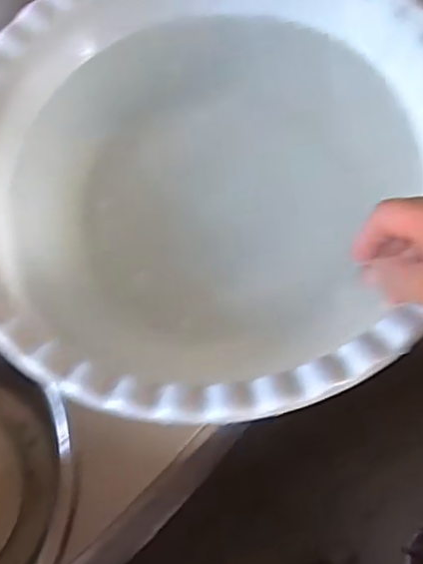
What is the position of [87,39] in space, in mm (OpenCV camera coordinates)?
(-100, -196, 504)

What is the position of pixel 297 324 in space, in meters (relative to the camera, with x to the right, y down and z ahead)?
(0.069, 0.034, 0.510)

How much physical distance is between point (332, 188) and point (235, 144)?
0.088 m

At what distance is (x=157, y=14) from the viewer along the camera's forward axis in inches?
20.17

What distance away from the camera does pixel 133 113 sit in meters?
0.518

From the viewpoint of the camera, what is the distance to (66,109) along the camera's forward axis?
50.1 cm

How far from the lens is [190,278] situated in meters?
0.522

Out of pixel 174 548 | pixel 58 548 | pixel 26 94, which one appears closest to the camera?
pixel 58 548

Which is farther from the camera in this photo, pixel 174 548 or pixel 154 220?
pixel 174 548

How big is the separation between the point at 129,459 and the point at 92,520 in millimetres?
48

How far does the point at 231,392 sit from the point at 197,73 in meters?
0.280

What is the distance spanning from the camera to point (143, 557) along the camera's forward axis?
1.284 meters

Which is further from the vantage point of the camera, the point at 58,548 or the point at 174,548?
the point at 174,548

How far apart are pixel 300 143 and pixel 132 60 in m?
0.155

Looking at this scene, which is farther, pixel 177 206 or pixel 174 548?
pixel 174 548

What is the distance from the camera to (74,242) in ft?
1.641

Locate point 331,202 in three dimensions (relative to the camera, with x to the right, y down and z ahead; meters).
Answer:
(0.099, -0.066, 0.518)

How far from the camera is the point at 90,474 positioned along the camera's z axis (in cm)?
46.4

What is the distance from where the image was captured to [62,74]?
1.638 feet

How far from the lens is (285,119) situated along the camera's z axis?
0.522m

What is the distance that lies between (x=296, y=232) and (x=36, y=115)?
0.228m

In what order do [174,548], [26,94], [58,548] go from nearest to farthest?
[58,548], [26,94], [174,548]

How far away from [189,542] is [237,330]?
0.921 metres
